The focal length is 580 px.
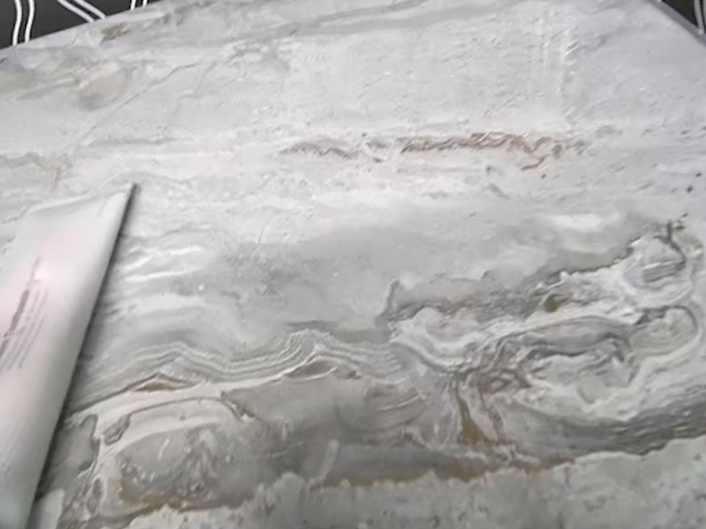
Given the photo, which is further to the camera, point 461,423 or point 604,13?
point 604,13

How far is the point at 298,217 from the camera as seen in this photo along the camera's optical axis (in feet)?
0.761

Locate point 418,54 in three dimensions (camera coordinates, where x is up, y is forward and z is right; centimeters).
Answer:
(9.7, 29.5, 3.2)

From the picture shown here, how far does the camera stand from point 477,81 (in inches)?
10.74

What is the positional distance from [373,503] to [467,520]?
25 mm

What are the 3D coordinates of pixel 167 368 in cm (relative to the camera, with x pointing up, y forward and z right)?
(-3.3, 19.4, -6.4)

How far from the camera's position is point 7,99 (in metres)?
0.330

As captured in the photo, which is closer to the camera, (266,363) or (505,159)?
(266,363)

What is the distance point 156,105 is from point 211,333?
0.151 meters

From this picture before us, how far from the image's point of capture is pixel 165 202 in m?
0.250

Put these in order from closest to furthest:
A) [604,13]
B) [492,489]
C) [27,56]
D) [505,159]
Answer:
[492,489] → [505,159] → [604,13] → [27,56]

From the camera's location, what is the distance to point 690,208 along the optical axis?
0.205 m

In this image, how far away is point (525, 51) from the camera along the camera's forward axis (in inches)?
11.09

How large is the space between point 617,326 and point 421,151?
10.6 cm

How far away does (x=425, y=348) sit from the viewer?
18.4 cm

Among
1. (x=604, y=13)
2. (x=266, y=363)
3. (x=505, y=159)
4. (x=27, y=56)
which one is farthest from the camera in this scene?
(x=27, y=56)

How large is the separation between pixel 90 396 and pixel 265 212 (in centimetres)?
9.3

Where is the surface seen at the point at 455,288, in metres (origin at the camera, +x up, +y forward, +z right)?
(-0.008, 0.198, 0.034)

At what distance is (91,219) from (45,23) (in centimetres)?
21.8

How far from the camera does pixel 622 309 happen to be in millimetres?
183

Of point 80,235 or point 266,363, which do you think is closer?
point 266,363

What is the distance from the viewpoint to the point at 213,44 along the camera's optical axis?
0.332 metres

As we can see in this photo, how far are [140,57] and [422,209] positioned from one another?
0.210 meters
